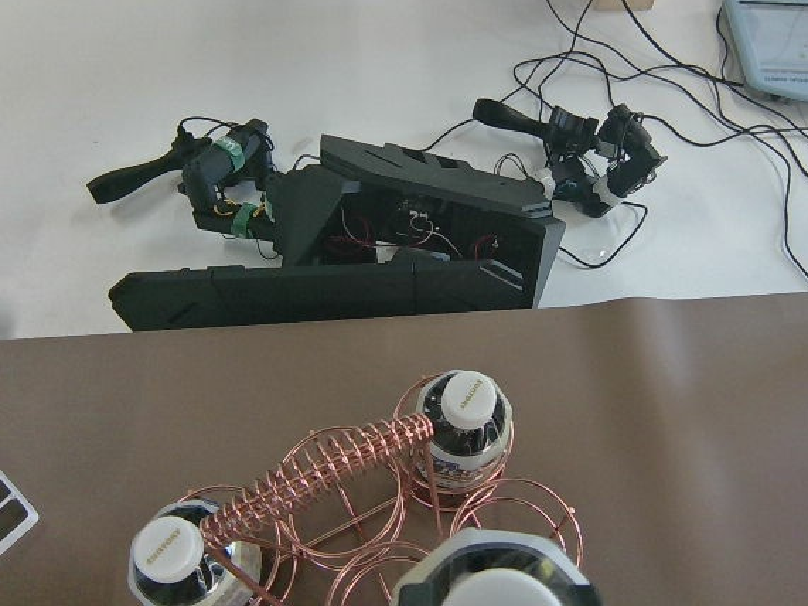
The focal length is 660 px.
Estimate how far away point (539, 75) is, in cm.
96.8
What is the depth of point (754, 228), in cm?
83.9
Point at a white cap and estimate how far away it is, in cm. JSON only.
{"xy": [167, 548], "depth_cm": 33.2}
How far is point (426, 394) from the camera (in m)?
0.398
